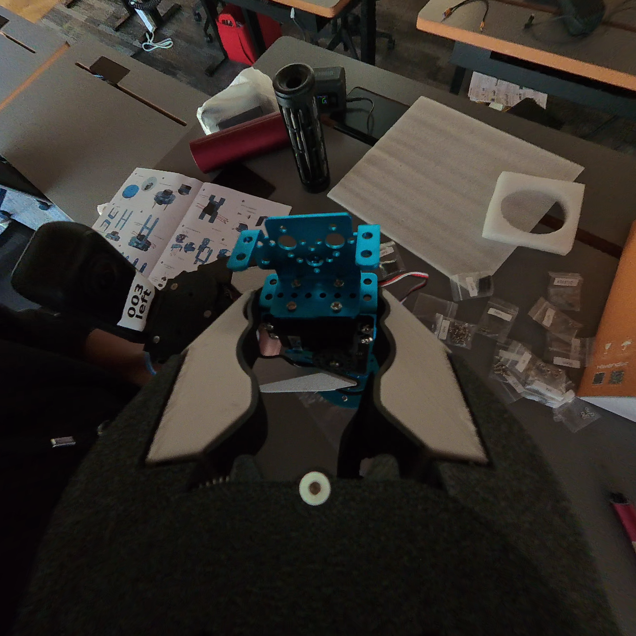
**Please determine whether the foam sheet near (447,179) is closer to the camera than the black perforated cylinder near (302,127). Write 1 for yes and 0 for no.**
0

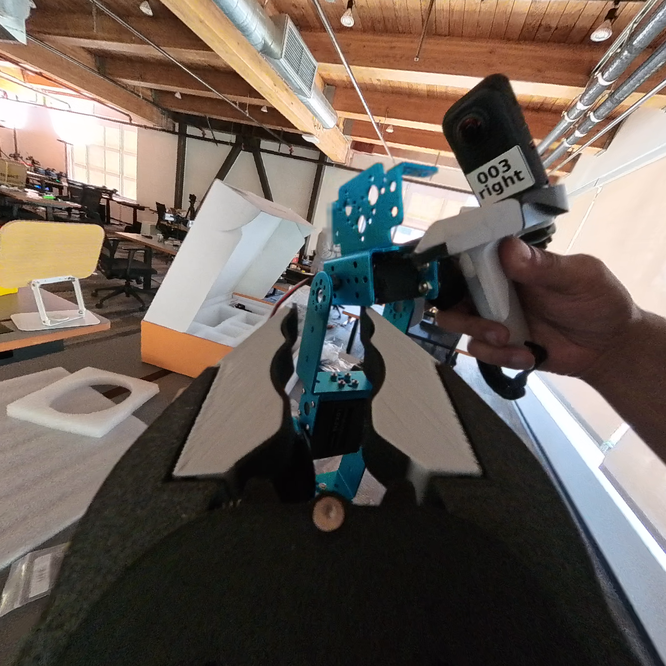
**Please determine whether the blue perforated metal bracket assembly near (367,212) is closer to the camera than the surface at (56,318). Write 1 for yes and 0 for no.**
1

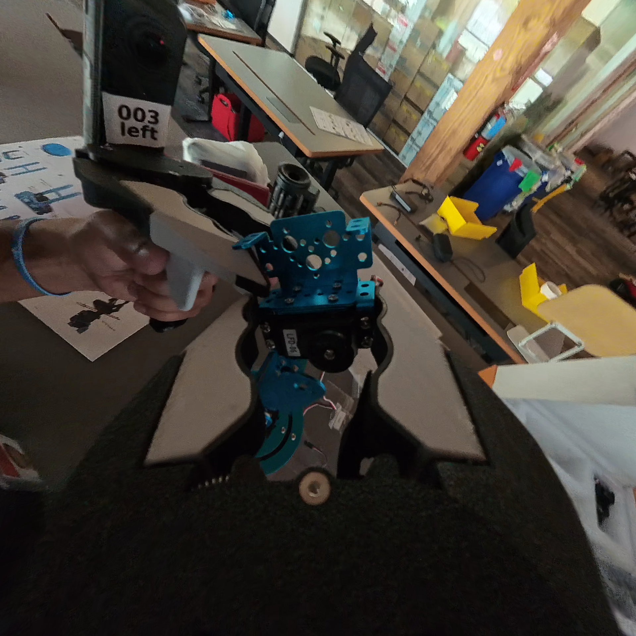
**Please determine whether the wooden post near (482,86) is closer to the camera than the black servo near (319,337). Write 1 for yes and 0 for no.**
0

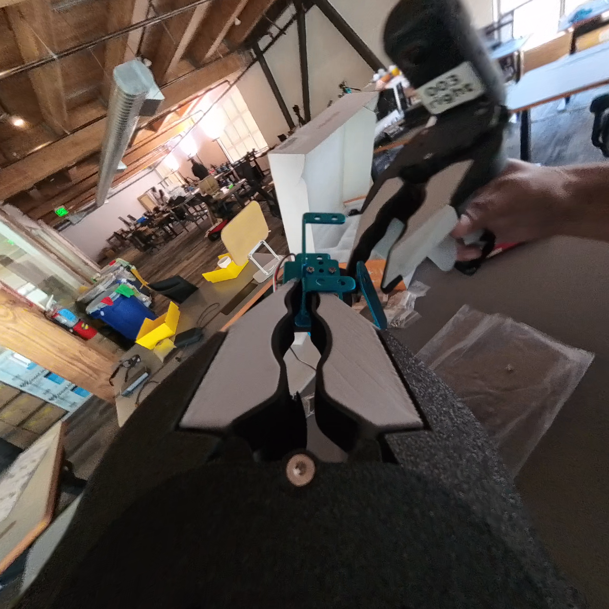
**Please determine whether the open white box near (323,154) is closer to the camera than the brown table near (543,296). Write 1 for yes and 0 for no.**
0

